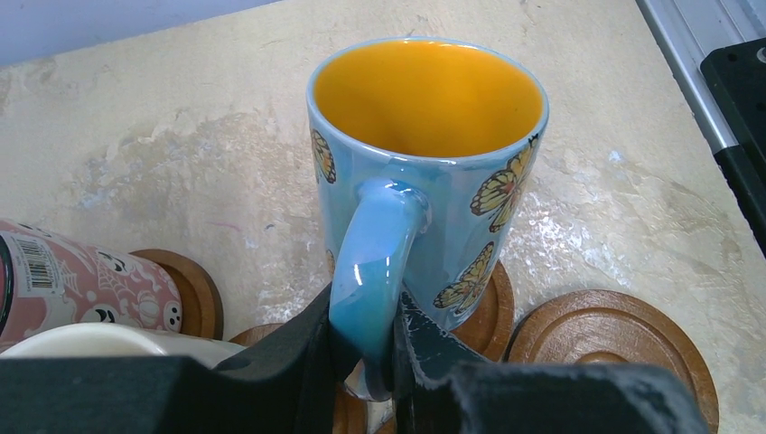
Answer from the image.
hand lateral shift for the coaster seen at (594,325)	right 0.13 m
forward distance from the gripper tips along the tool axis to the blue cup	0.07 m
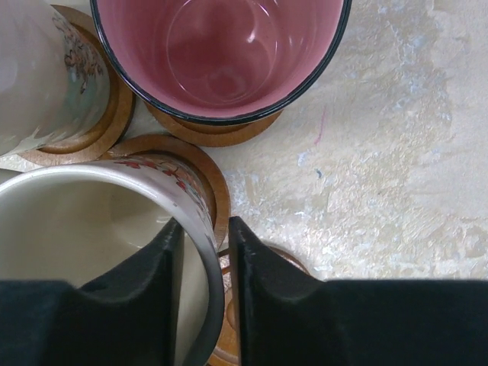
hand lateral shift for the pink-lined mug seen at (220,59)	right 0.01 m
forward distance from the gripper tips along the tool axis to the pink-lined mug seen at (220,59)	0.13 m
